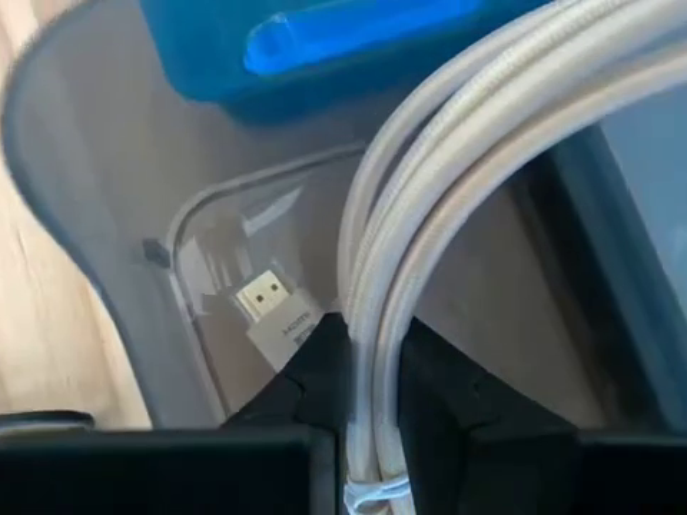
- How far does the camera sit from the spot at pixel column 637, row 56? (in cm)
- Around 8.8 centimeters.
- Distance of the spot at pixel column 238, row 128 from the lens? (in cm)
- About 16.0 centimeters from the camera.
- Report the depth value at the spot at pixel column 22, row 63. (in cm)
- About 15.8 centimeters from the camera.
